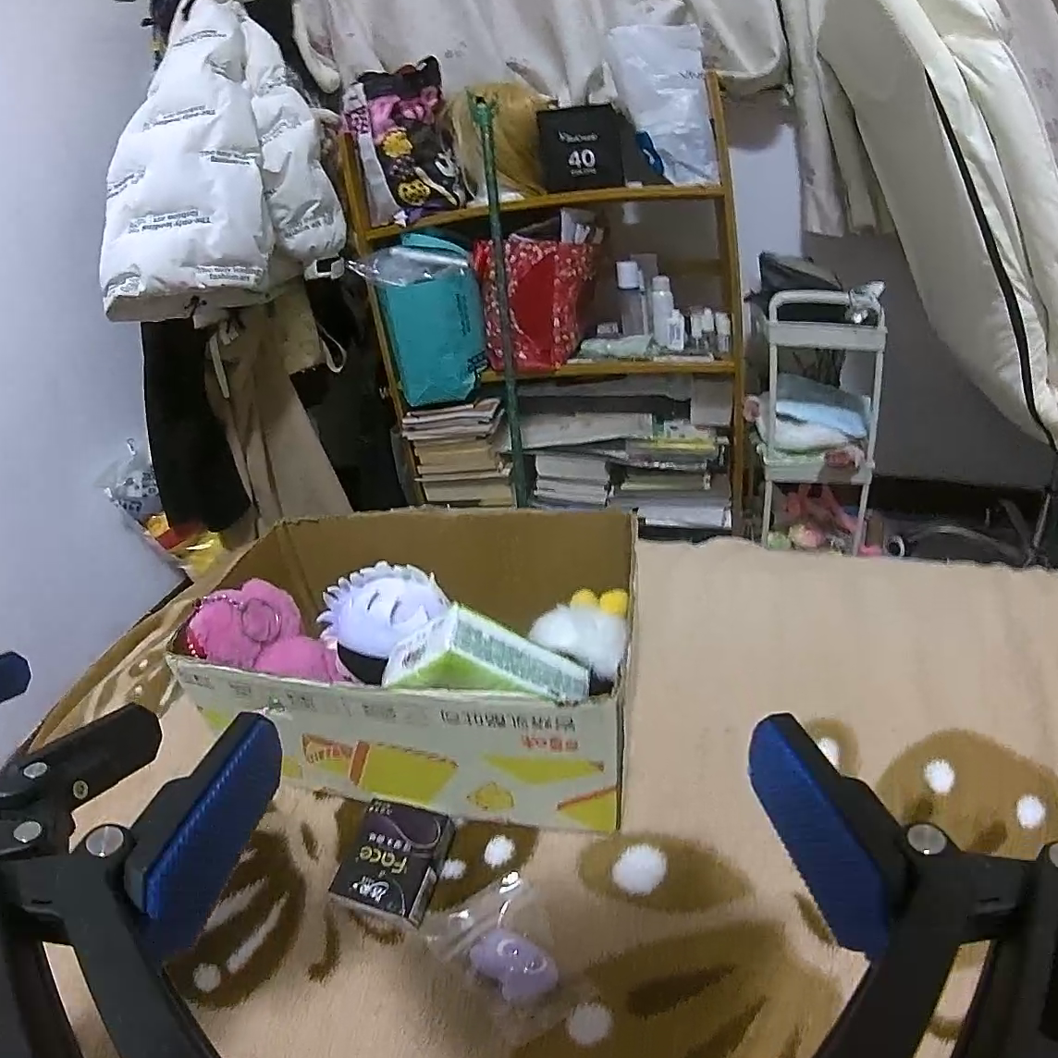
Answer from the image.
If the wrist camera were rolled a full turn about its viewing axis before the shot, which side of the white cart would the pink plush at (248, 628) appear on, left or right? left
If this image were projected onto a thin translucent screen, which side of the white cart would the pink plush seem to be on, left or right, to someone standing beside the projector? left
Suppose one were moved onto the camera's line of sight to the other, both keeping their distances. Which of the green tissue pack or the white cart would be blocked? the white cart
